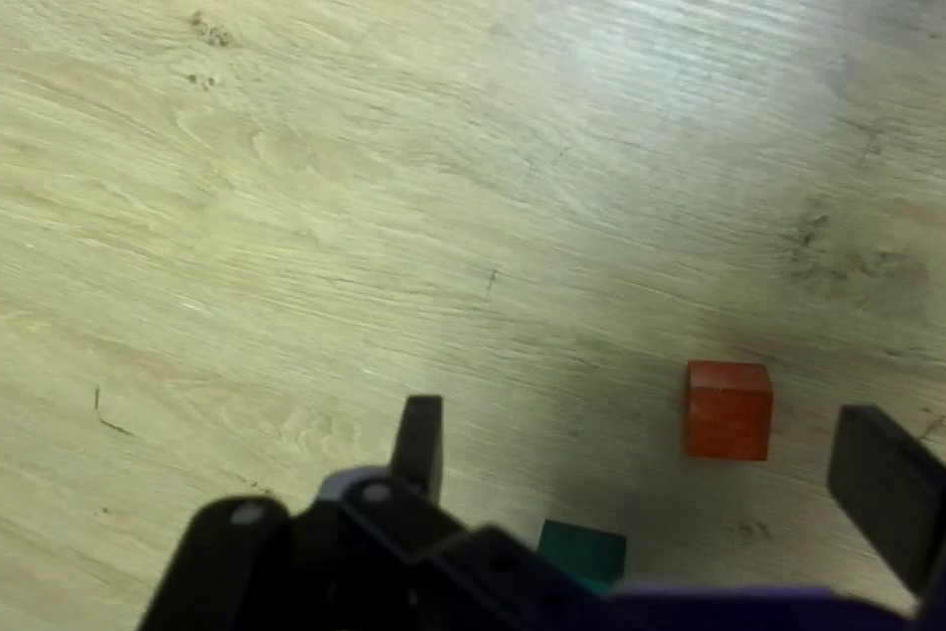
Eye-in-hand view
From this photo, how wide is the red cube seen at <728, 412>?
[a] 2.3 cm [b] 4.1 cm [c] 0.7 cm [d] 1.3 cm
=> [b] 4.1 cm
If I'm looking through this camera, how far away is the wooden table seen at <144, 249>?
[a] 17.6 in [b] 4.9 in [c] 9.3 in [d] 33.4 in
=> [a] 17.6 in
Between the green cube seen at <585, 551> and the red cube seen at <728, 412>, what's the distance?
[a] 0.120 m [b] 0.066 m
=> [a] 0.120 m
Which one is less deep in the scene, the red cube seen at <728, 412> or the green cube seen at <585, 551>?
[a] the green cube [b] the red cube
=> [b] the red cube
